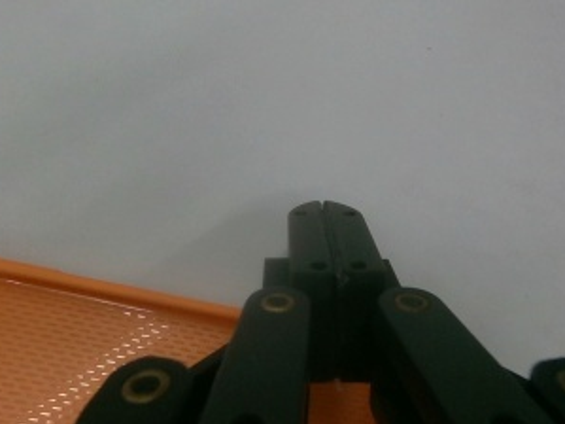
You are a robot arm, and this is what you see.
Input: How far into the scene is the spot at [450, 194], counting from the camera?
a. 6.7 cm
b. 12.5 cm
c. 23.5 cm
d. 44.0 cm
Output: b
Input: Determine whether the flat orange tray located at [23, 345] is positioned farther from the camera than the spot at [445, 175].
a. No
b. Yes
Output: a
Input: The spot at [31, 241] — depth?
a. 7.7 cm
b. 10.8 cm
Output: b
